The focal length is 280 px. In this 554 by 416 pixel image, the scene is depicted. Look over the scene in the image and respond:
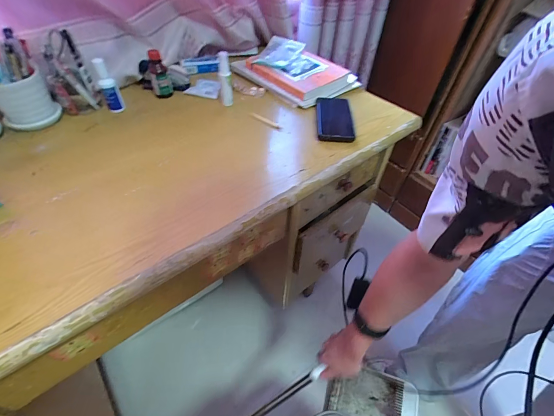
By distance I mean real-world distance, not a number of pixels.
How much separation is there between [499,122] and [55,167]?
2.101ft

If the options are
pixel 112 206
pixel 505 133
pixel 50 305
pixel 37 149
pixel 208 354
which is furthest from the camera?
pixel 208 354

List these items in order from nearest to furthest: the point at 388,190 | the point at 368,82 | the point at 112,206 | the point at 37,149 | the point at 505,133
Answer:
the point at 505,133, the point at 112,206, the point at 37,149, the point at 368,82, the point at 388,190

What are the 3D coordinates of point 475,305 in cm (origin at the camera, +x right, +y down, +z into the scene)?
(41.2, 20.1, 58.0)

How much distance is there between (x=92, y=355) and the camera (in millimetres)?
452

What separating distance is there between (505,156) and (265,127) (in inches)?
18.33

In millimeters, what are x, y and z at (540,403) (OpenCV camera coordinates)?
(644, 478, 685)

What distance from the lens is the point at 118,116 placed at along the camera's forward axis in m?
0.628

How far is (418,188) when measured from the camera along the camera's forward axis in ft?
4.376

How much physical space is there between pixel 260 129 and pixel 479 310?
0.595 metres

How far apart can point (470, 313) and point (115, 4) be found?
41.06 inches

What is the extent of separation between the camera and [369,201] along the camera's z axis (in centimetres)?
84.8

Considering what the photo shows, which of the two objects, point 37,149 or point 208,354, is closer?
point 37,149

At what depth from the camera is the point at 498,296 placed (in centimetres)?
54.1

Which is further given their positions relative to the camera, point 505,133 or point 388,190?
point 388,190

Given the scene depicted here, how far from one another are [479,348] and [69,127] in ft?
3.490

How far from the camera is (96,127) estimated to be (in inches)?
23.58

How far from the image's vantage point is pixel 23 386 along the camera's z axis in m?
0.400

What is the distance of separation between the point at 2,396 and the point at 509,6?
1489 mm

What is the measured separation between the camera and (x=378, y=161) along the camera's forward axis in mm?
763

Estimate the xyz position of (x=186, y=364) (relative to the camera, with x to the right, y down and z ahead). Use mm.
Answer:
(-313, 541, 971)

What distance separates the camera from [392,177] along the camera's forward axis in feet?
4.330

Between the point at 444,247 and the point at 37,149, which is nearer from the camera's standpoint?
the point at 444,247
